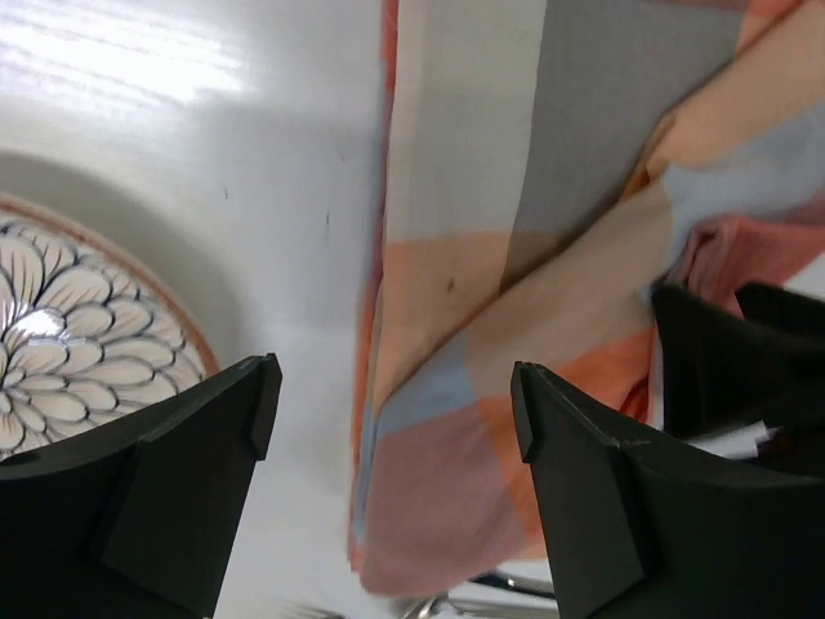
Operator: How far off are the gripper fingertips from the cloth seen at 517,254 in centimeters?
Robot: I'd put it at 13.0 centimeters.
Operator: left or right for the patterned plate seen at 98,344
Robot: I'm going with left.
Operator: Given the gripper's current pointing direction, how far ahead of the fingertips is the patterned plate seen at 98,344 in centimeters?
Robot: 4.9 centimeters ahead.
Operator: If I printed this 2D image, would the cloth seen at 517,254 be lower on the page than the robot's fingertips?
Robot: No.
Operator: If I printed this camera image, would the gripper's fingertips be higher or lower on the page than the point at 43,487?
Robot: In the camera image, the gripper's fingertips appear higher than the point at 43,487.
